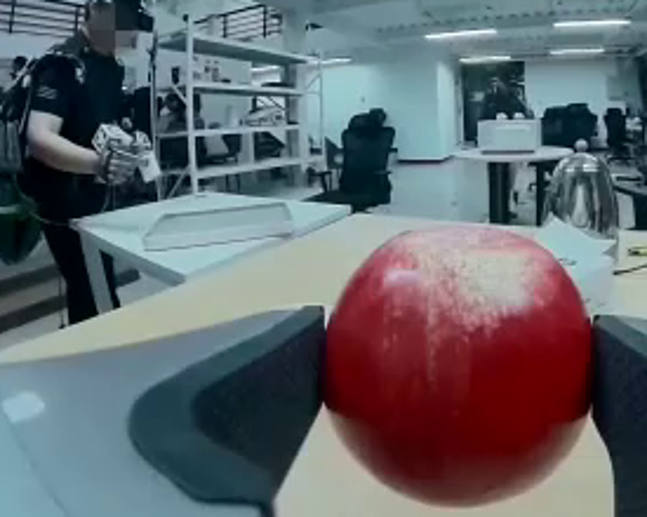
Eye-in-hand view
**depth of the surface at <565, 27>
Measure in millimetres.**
3457 mm.

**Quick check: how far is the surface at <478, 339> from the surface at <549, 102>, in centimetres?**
571.7 cm.

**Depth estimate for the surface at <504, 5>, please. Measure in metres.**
3.607 m.

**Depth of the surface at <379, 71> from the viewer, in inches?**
209.8 in.

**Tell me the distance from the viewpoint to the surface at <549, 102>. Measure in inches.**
165.0 in.

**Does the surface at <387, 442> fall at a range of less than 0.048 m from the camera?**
No.

